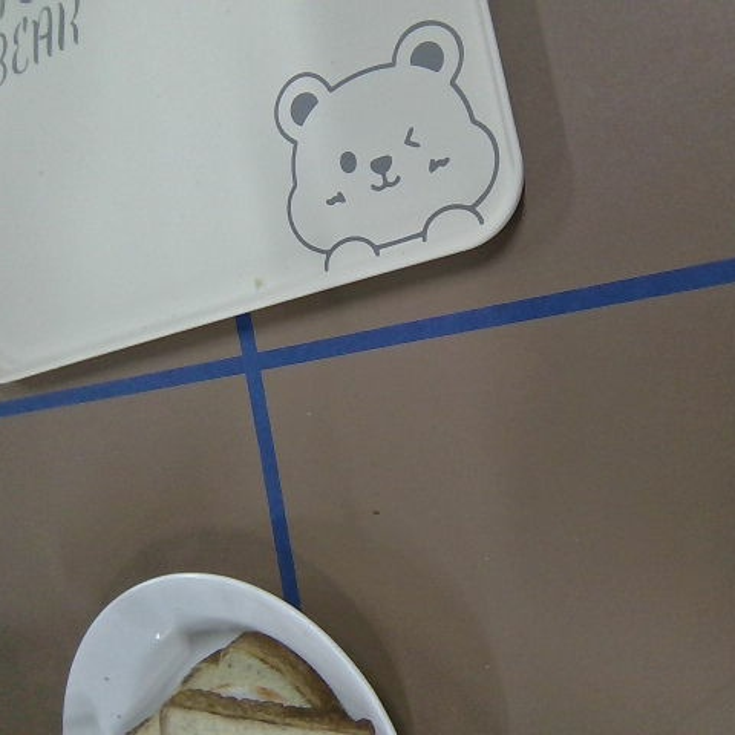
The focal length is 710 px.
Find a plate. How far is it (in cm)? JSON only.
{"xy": [161, 627], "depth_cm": 39.5}
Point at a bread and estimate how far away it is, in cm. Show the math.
Position in the image: (192, 712)
Endpoints: (161, 712), (342, 712)
Size in the image = 342 - 161 = 181 px
Physical size ≈ 9.1 cm
Depth = focal length × physical size / size in the image = 710 × 9.1 / 181 = 35.7 cm
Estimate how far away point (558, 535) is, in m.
0.332
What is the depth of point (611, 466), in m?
0.321
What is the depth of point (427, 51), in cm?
33.5
